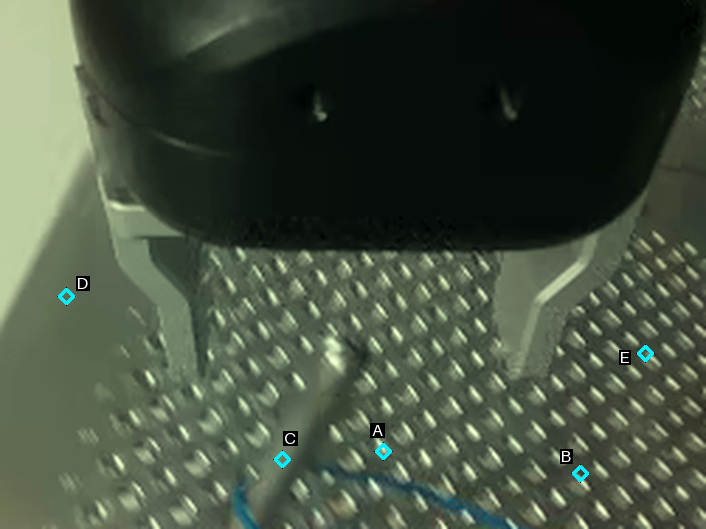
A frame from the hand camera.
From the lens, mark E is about 43.5 cm away.
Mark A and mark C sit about 13.4 cm from each other.
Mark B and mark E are 8.6 cm apart.
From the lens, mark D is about 35.4 cm away.
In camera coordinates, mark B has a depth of 37.9 cm.
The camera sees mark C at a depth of 22.8 cm.
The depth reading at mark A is 35.5 cm.
